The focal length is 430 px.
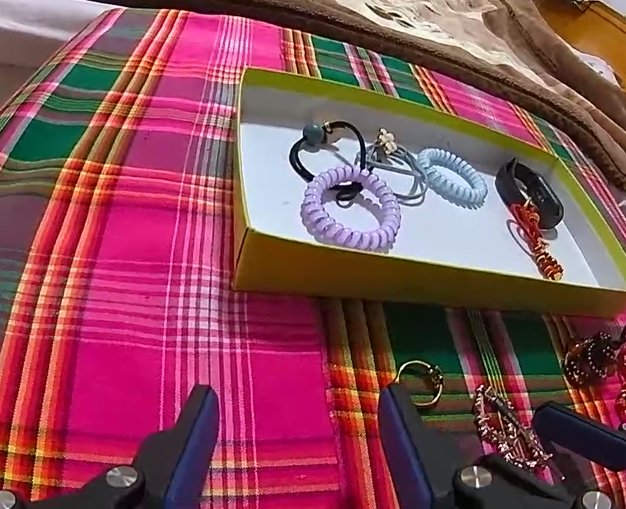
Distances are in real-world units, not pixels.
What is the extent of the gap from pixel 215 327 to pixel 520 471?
0.131 metres

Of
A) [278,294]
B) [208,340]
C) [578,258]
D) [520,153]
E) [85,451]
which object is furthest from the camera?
[520,153]

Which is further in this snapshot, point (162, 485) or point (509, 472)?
point (509, 472)

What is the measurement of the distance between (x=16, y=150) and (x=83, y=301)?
110mm

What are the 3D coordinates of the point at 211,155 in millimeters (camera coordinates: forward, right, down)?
(230, -56, -56)

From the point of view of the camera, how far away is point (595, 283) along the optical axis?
277 mm

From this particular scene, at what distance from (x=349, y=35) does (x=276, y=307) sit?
1.601 ft

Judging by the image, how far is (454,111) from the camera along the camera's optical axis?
394 mm

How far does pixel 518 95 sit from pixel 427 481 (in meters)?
0.678

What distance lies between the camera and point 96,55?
0.270 meters

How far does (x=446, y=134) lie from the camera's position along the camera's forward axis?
30.3cm

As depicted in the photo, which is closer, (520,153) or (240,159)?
(240,159)

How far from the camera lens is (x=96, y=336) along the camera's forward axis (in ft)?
0.461

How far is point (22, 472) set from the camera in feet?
0.325

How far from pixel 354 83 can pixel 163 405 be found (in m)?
0.315

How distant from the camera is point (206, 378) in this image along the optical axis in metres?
0.145

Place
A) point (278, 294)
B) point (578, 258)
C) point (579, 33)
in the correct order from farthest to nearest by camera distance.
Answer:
point (579, 33)
point (578, 258)
point (278, 294)

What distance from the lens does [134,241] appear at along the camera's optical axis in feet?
0.570

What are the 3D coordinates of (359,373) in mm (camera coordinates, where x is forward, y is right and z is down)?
(167, 19, 48)

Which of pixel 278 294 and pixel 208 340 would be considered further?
pixel 278 294

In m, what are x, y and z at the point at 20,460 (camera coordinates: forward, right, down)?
(0.101, -0.095, 0.065)

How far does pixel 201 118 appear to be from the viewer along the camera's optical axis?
9.88 inches

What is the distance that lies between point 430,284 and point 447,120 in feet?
0.549
